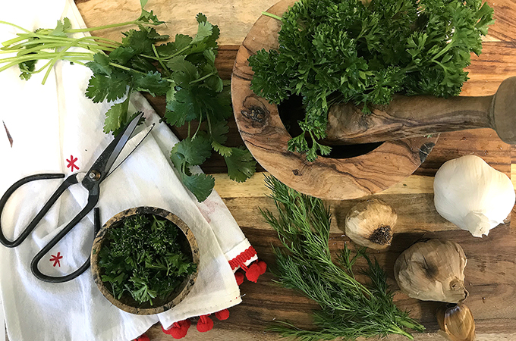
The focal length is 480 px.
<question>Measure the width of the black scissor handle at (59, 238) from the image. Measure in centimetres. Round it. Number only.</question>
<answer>3</answer>
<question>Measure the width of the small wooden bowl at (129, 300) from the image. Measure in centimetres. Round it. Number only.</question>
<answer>8</answer>
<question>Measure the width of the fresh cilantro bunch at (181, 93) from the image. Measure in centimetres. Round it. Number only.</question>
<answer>11</answer>
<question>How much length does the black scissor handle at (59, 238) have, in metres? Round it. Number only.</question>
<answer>0.09</answer>
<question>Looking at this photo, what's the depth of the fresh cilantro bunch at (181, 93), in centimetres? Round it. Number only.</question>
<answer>34</answer>
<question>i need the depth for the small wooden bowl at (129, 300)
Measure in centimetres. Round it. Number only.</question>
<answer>35</answer>
